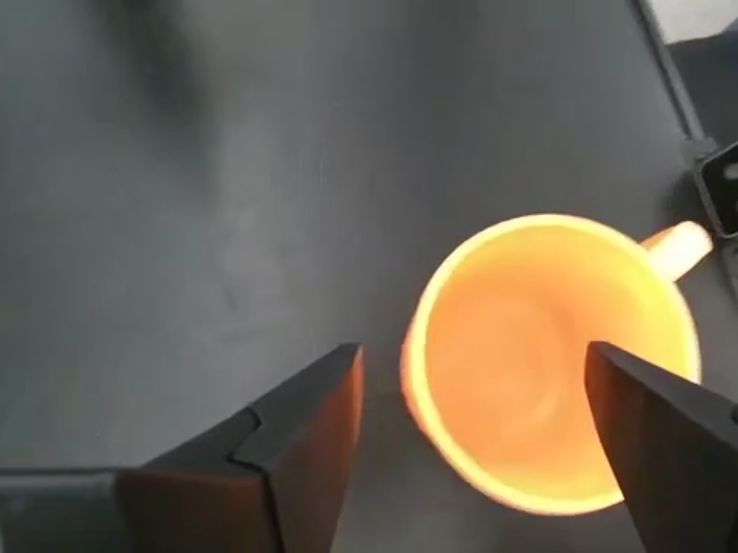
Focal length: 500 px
Q: Horizontally in the photo, is the path from the handle to the orange cup to the right or to the left?
A: Left.
Q: Up or down: where is the orange cup in the image relative to the handle?
A: Down.
